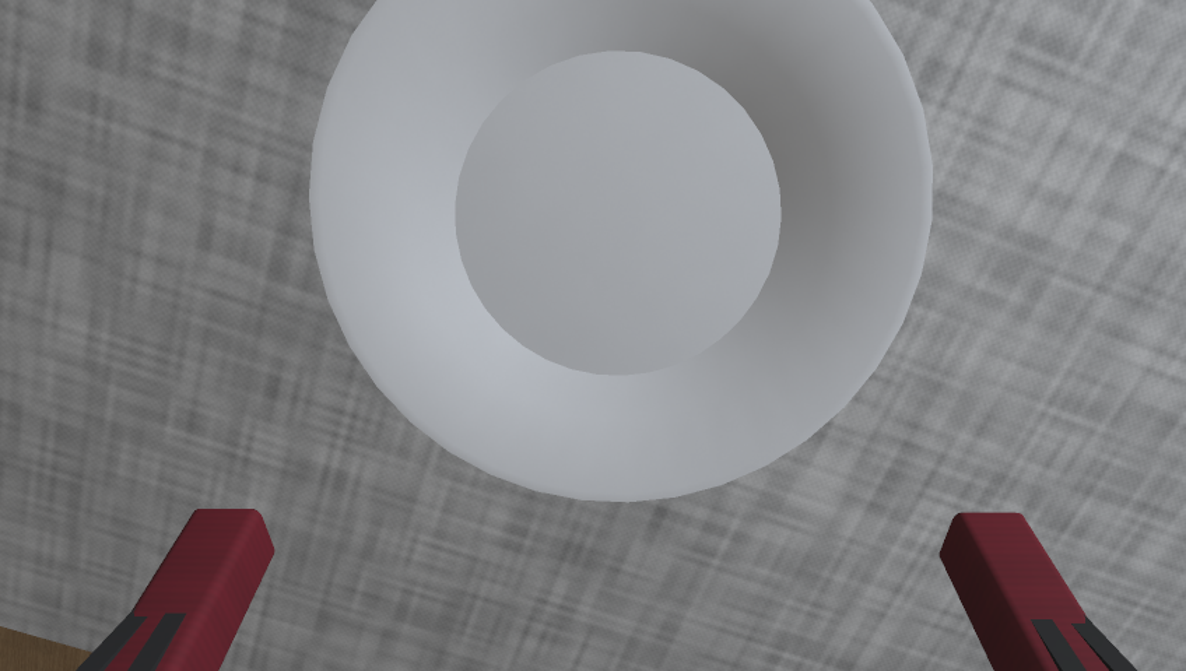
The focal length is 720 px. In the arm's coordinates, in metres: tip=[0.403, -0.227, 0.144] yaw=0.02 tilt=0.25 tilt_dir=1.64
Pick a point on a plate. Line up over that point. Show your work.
Plate: pixel (620, 228)
Spot straight below the gripper: (610, 279)
Gap right in the image ≈ 0.002 m
Gap up in the image ≈ 0.015 m
Image right, in the arm's axes = (cos(yaw), sin(yaw)) = (cos(0.02), sin(0.02)) = (1.000, 0.020)
Image up, in the arm's axes = (-sin(yaw), cos(yaw)) = (-0.020, 1.000)
Move = gap right × image right + gap up × image up = 0.002 × (1.000, 0.020) + 0.015 × (-0.020, 1.000) = (0.002, 0.015) m
Target = tip + move = (0.403, -0.227) + (0.002, 0.015) = (0.405, -0.212) m
Length of the move = √(0.002² + 0.015²) = 0.015 m
Lined up to begin with (within 0.02 m)? 0.015 < 0.02, so yes
